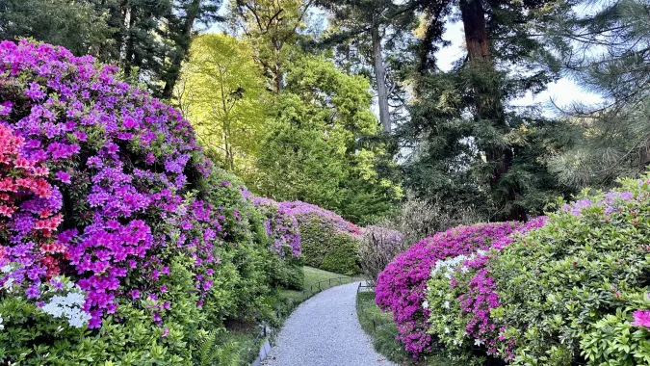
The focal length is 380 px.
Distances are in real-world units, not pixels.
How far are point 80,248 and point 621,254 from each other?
3.26m

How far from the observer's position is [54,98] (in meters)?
2.67

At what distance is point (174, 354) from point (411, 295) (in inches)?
126

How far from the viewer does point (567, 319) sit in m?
2.20

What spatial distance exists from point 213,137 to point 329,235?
27.9ft

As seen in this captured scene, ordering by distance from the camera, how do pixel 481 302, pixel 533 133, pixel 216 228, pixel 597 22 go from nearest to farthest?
pixel 481 302, pixel 216 228, pixel 597 22, pixel 533 133

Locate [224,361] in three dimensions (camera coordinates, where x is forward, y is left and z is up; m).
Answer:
(3.36, 0.88, -1.58)

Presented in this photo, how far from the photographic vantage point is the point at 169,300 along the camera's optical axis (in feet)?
8.79

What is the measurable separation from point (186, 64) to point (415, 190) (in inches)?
576

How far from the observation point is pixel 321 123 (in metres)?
18.7

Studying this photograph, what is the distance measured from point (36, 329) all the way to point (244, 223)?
3053mm

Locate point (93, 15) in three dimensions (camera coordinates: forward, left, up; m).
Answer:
(11.42, 6.94, 5.01)

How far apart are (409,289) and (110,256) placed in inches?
150

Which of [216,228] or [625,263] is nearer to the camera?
[625,263]

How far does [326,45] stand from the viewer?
1086 centimetres

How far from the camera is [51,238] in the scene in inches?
92.4

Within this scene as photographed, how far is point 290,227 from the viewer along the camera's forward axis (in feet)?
28.8

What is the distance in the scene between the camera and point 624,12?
4.95 meters

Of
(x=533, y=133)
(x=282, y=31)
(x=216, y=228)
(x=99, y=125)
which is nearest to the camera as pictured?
(x=99, y=125)

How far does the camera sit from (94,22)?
11.7 meters

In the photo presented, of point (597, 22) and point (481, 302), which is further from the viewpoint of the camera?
point (597, 22)

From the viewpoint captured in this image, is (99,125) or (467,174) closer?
(99,125)

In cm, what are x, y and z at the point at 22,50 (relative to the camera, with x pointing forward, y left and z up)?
(292, 232, 102)
